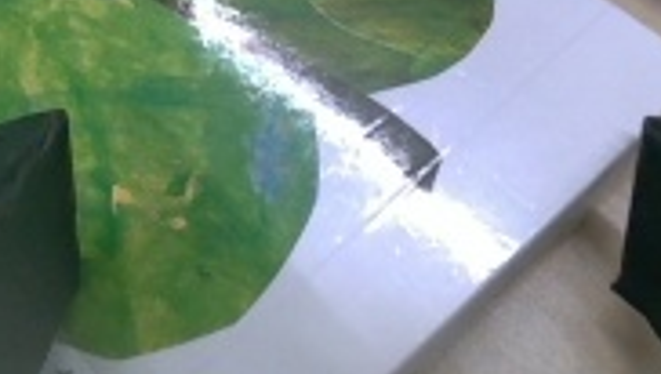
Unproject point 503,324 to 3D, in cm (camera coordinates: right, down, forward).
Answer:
(2.4, 1.9, 11.3)

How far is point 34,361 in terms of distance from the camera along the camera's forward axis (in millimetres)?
79

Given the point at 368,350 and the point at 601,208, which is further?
the point at 601,208

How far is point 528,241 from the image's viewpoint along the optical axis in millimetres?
91

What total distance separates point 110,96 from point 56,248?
0.026 meters

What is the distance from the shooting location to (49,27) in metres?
0.108

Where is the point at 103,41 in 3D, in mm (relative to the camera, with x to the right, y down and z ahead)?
(-31, -20, 105)

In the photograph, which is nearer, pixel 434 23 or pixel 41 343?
pixel 41 343

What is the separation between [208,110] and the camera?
0.099 meters

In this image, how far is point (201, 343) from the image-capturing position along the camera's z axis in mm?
87

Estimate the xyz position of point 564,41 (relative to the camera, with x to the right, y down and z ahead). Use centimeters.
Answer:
(2.9, -1.8, 10.0)

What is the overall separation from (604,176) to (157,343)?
0.055 m

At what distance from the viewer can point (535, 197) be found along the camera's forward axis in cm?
9.3

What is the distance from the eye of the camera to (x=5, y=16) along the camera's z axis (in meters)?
0.111

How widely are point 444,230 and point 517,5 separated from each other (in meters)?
0.033

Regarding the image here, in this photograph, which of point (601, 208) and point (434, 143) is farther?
point (601, 208)

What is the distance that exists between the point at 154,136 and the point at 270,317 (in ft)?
0.091

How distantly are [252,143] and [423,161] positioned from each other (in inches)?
0.82

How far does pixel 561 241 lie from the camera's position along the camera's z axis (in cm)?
11.5

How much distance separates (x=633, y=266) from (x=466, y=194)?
0.065 feet

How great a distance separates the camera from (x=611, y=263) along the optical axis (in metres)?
0.115
